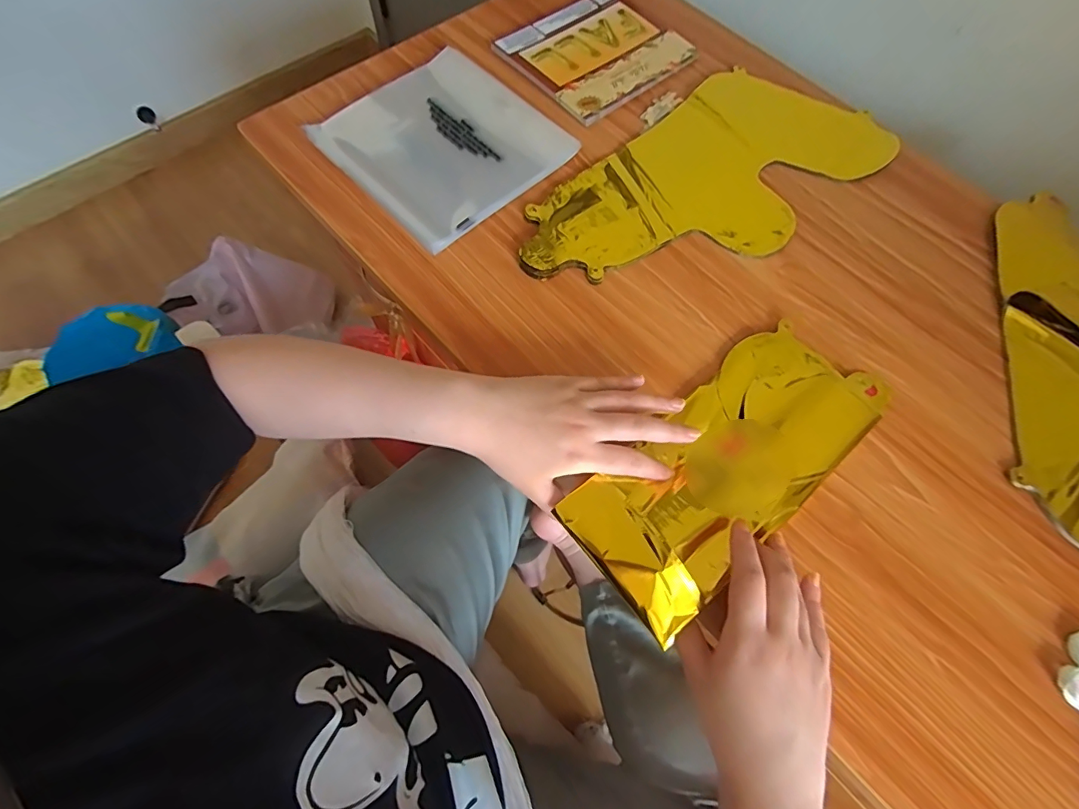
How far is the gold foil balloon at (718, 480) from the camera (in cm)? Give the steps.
Endpoints: (875, 375), (643, 622)
Physical span ≈ 27.0 cm
Span in the image = √((875 - 643)² + (622 - 375)²) = 339 px
Focal length ≈ 480 px
Depth = focal length · physical span / span in the image = 480 · 27.0 / 339 = 38.2 cm
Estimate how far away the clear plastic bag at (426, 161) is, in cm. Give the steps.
Endpoints: (305, 127), (580, 146)
Physical span ≈ 28.7 cm
Span in the image = √((580 - 305)² + (146 - 127)²) = 276 px
Depth = focal length · physical span / span in the image = 480 · 28.7 / 276 = 49.9 cm
